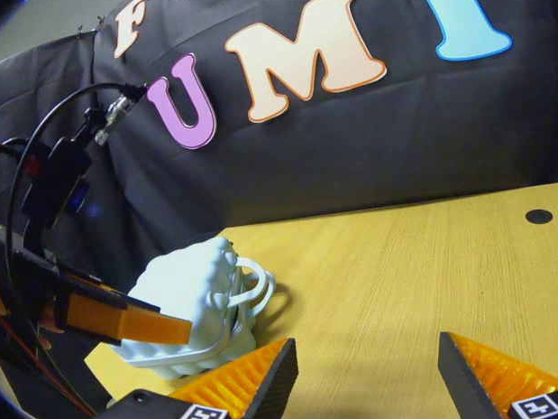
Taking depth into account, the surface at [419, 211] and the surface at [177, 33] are 99.7 cm apart.
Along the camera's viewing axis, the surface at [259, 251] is 78.9 cm out.
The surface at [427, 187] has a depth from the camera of 62.9 cm.
